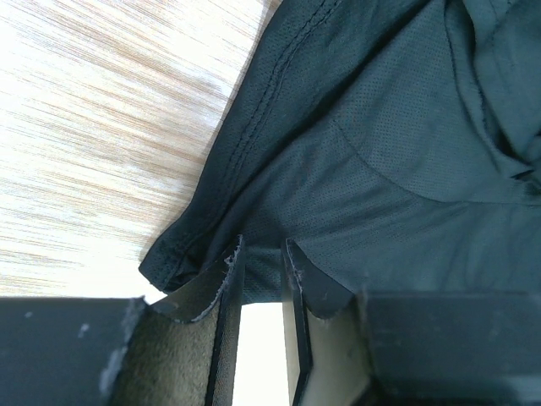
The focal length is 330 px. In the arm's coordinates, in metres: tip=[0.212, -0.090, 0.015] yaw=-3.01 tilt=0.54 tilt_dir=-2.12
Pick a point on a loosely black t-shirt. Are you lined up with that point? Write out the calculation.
Loosely black t-shirt: pixel (378, 143)
Going straight down, the gripper lands at: (261, 242)
Gap right in the picture ≈ 0.056 m
Gap up in the picture ≈ 0.041 m
Picture right, in the arm's axes = (cos(yaw), sin(yaw)) = (cos(-3.01), sin(-3.01)) = (-0.991, -0.131)
Picture up, in the arm's axes = (-sin(yaw), cos(yaw)) = (0.131, -0.991)
Move = gap right · picture right + gap up · picture up = 0.056 · (-0.991, -0.131) + 0.041 · (0.131, -0.991) = (-0.050, -0.048) m
New position = tip + move = (0.212, -0.090) + (-0.050, -0.048) = (0.162, -0.138) m
Distance to move = √((-0.050)² + (-0.048)²) = 0.069 m
Lined up (within 0.02 m)? 0.069 ≥ 0.02, so no
